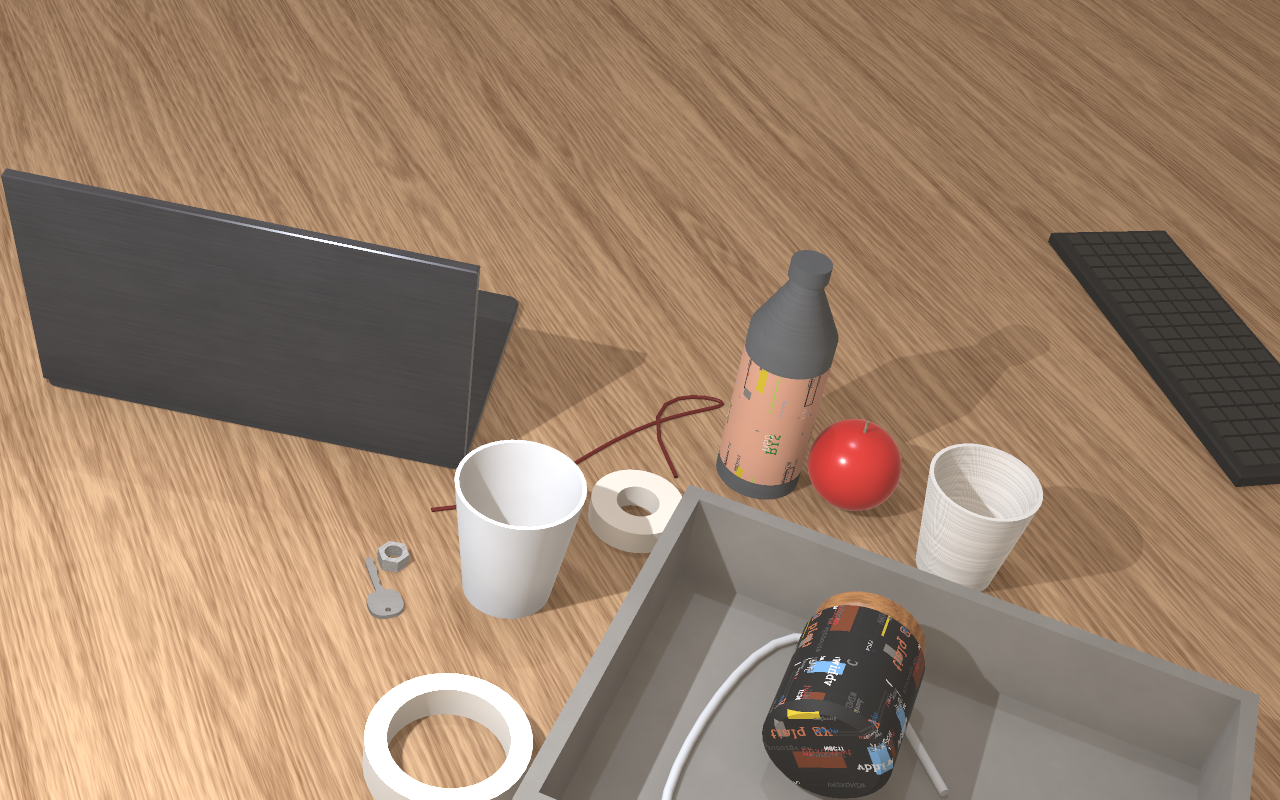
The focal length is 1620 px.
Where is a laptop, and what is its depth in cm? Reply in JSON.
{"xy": [256, 320], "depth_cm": 113.3}
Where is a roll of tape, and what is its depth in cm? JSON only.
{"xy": [635, 493], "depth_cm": 121.1}
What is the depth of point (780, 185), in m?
1.61
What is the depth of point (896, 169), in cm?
167.4
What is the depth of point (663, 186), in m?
1.58
